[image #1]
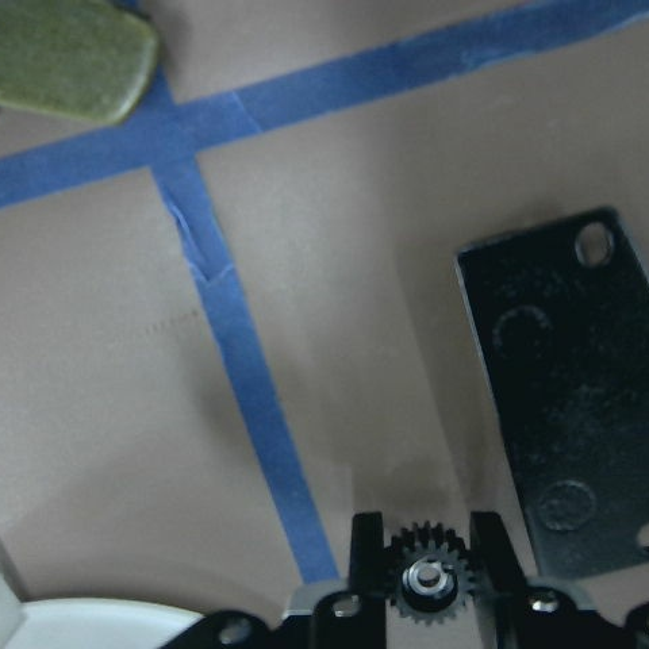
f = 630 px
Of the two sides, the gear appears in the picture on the right.
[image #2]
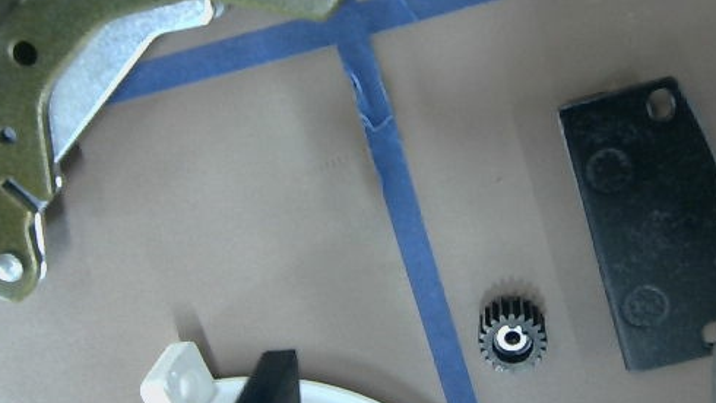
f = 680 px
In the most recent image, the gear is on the right.
